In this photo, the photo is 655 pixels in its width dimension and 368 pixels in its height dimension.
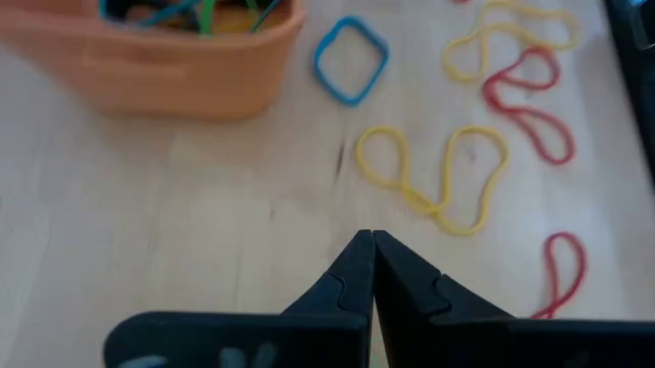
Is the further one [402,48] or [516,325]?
[402,48]

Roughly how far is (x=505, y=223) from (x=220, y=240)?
0.557 ft

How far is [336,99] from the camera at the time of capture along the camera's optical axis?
213 millimetres

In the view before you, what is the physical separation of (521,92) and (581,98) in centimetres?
5.2

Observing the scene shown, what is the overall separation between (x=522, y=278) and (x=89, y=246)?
0.781 feet

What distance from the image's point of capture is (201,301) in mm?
164

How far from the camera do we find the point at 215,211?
17.9 centimetres

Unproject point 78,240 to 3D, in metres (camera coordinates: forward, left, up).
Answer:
(0.163, 0.126, -0.026)

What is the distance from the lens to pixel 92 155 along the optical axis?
0.177 m

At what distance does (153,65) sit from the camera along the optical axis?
0.441 ft

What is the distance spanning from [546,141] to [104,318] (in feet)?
0.936

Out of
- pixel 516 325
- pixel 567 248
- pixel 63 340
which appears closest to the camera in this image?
pixel 516 325

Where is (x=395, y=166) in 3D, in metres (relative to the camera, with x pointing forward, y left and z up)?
(0.205, -0.040, 0.013)

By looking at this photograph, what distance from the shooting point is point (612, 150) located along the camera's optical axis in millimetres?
239

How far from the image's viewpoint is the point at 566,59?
0.261m

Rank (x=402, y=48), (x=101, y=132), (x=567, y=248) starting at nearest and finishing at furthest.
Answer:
(x=101, y=132), (x=567, y=248), (x=402, y=48)

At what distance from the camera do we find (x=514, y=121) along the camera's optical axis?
9.14 inches

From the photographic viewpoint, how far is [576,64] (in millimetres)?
261

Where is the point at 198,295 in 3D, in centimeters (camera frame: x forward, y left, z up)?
(16.5, 6.6, -5.4)

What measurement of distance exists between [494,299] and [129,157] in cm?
22.0

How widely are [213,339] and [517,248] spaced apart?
21.0 cm

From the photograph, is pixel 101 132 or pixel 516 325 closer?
pixel 516 325

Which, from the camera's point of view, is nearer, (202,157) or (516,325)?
(516,325)
